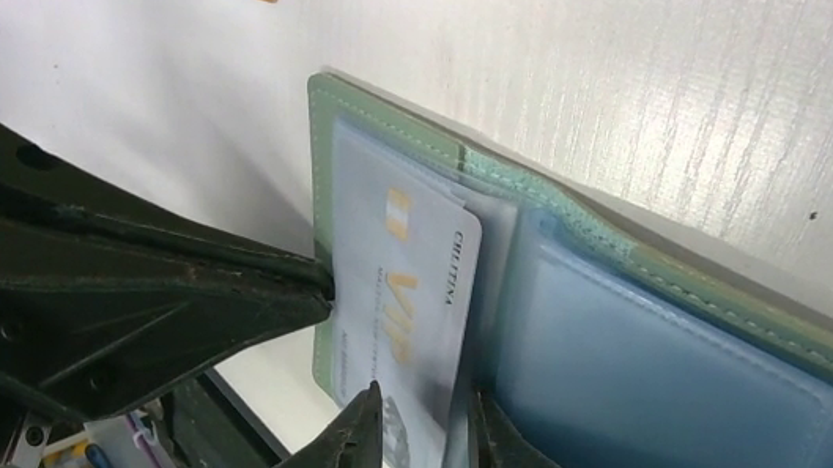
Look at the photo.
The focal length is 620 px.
Prompt: What's the left-right separation from the fingertips to the silvery card at (407, 297)?
Response: left: 0.004 metres

Prompt: How far must the jaws travel forward to reach the level of the silvery card at (407, 297)?
A) 0.010 metres
B) 0.020 metres
Response: B

